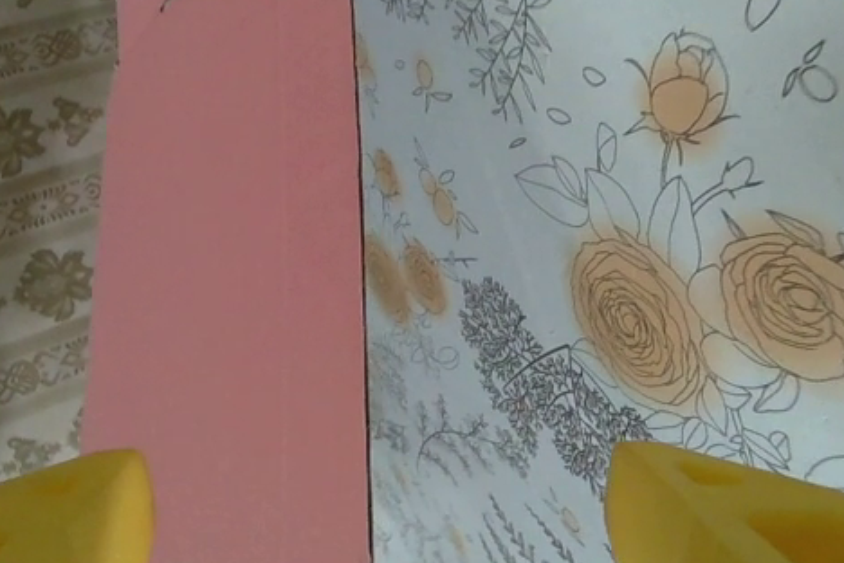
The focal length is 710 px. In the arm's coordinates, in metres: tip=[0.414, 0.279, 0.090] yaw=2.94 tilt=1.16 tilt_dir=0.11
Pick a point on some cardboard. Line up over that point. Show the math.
Cardboard: pixel (195, 242)
Where the gripper would land: (776, 294)
Offset right in the picture ~ -0.110 m
Offset up in the picture ~ -0.049 m (measured parallel to the ground, though from here the point appears above the landing spot)
Picture right, in the arm's axes = (cos(yaw), sin(yaw)) = (cos(2.94), sin(2.94)) = (-0.980, 0.200)
Picture up, in the arm's axes = (-sin(yaw), cos(yaw)) = (-0.200, -0.980)
Move = offset right * picture right + offset up * picture up = -0.110 * (-0.980, 0.200) + (-0.049) * (-0.200, -0.980) = (0.118, 0.026) m
Goal = tip + move = (0.414, 0.279) + (0.118, 0.026) = (0.532, 0.305) m
Distance to move = sqrt(0.118**2 + 0.026**2) = 0.121 m
Lined up already (within 0.02 m)? 0.121 >= 0.02, so no
